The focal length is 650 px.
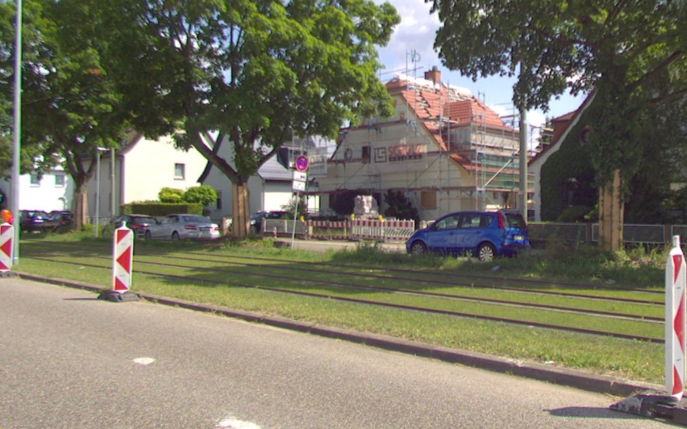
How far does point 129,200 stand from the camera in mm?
63578

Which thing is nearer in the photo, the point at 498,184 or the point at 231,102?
the point at 231,102

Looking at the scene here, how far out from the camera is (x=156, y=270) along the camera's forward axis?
62.0 ft

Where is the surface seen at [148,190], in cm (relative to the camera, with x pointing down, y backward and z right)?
(-220, -6473, -1804)

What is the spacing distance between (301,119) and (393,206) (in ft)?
31.4

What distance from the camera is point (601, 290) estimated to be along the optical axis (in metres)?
12.2

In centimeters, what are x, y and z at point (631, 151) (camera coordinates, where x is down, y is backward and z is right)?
(-149, -1521, 709)

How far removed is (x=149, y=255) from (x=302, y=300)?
14871 millimetres

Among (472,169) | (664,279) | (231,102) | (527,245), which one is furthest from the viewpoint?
(472,169)

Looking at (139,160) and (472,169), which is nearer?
(472,169)

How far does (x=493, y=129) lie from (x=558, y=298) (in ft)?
94.7

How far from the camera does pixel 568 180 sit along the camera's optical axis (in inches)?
1221

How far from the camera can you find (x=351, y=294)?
12.4 m

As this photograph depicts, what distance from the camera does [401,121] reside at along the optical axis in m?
39.8

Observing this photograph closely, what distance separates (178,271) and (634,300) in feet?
38.2

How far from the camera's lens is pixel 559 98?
2030cm

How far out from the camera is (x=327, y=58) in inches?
979

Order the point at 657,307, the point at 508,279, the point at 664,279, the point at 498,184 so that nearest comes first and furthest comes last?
1. the point at 657,307
2. the point at 664,279
3. the point at 508,279
4. the point at 498,184

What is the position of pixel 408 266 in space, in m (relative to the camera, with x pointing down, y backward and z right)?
(1.40, -17.91, 1.80)

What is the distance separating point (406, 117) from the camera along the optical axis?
1554 inches

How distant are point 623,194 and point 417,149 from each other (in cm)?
2249

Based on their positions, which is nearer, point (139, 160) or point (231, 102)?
point (231, 102)

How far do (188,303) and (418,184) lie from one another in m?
28.9
